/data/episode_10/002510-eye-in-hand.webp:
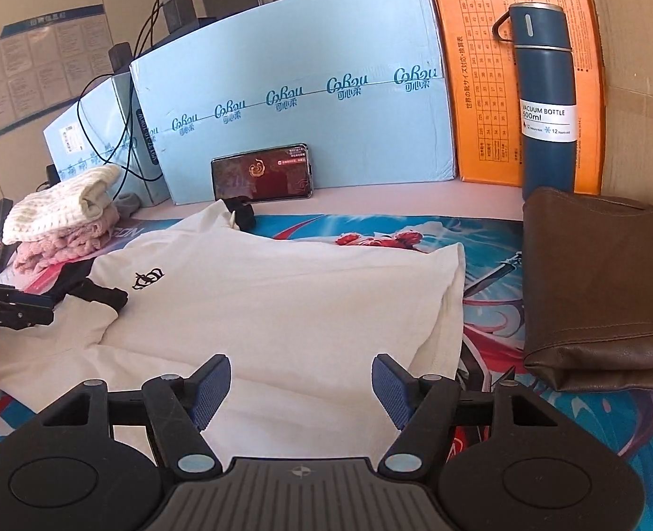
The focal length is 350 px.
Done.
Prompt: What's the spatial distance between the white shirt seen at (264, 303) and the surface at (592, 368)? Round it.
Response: 23 centimetres

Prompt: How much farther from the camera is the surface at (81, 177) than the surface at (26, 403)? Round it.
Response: 28 centimetres

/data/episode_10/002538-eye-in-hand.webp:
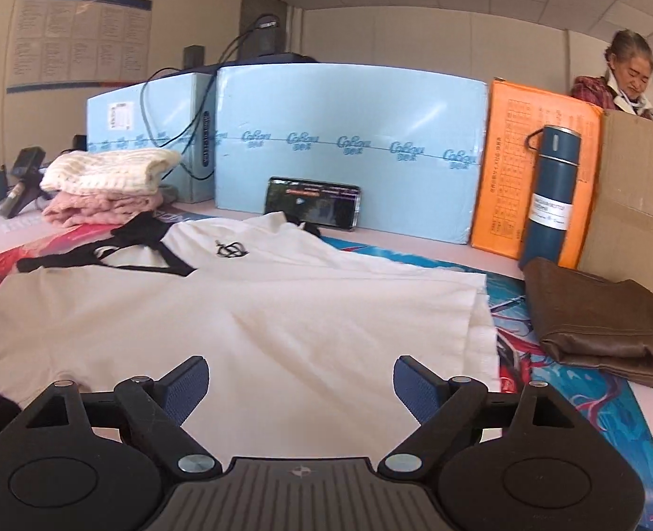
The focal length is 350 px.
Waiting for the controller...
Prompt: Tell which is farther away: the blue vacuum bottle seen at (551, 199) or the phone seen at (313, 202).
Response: The phone

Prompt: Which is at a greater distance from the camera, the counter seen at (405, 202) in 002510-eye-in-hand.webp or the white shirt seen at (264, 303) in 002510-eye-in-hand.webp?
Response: The counter

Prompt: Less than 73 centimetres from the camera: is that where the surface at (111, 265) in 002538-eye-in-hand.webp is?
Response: Yes

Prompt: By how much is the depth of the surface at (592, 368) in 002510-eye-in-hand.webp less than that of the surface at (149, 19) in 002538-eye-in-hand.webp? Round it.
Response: 190 centimetres

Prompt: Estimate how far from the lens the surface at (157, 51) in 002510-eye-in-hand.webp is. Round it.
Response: 43 centimetres

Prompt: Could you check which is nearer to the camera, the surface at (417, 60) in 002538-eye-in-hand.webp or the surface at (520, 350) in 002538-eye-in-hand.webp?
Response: The surface at (520, 350) in 002538-eye-in-hand.webp

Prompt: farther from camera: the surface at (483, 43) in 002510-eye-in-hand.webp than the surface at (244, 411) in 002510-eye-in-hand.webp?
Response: Yes

